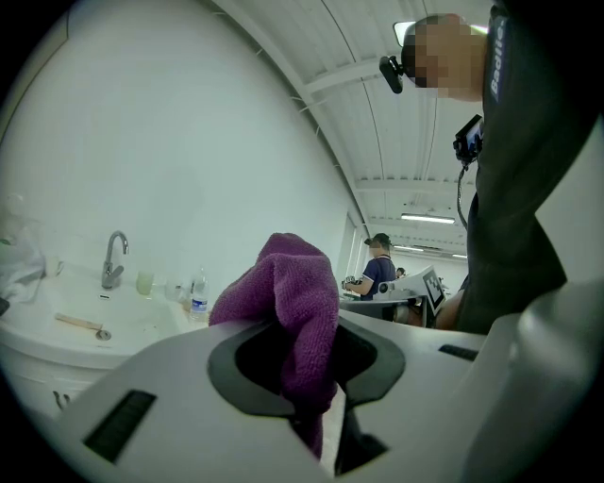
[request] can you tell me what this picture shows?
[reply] a wide-angle view from a gripper holding a purple cloth, with a white sink and faucet on the left and people in a bright white room on the right.
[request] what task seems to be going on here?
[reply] picking up or moving a cloth
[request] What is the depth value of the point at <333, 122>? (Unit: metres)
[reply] 1.52 meters.
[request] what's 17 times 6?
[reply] it's 102
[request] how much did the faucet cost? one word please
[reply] unknown
